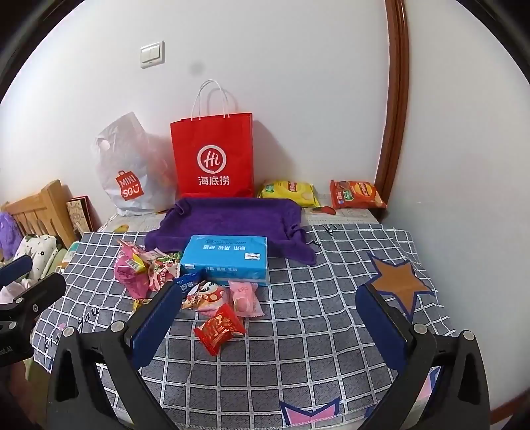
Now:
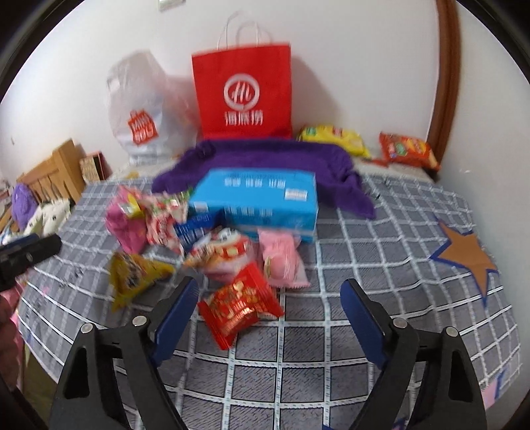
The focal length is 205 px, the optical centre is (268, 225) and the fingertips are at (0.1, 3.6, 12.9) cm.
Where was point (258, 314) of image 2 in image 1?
[232, 333]
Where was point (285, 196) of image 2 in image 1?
[245, 257]
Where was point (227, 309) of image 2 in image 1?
[213, 331]
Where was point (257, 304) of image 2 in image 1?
[230, 327]
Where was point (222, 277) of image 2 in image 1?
[207, 312]
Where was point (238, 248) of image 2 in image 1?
[217, 295]
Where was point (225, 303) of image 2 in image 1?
[211, 328]
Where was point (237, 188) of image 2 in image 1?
[212, 250]
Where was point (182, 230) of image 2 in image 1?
[179, 283]
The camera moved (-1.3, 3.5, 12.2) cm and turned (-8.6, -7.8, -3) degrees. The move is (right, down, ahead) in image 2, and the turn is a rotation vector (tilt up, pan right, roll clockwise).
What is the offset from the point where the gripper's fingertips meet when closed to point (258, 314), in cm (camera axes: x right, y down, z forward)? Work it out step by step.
In image 1: (232, 333)
Lens distortion: too large to triangulate
Depth by eye ≈ 15.4 cm
Right of the camera ≈ -0.8 cm
Down from the camera ≈ 7.2 cm
From the fingertips = (right, down, depth) − fingertips = (-0.8, 7.2, 15.4) − (0.1, 3.6, 12.9) = (-0.9, 3.6, 2.5) cm
Between the fingers? no
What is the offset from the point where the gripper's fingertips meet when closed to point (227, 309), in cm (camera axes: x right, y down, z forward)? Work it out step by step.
In image 1: (213, 331)
Lens distortion: too large to triangulate
Depth by eye ≈ 15.7 cm
Right of the camera ≈ -3.5 cm
Down from the camera ≈ 7.0 cm
From the fingertips = (right, down, depth) − fingertips = (-3.5, 7.0, 15.7) − (0.1, 3.6, 12.9) = (-3.6, 3.4, 2.8) cm
Between the fingers? no
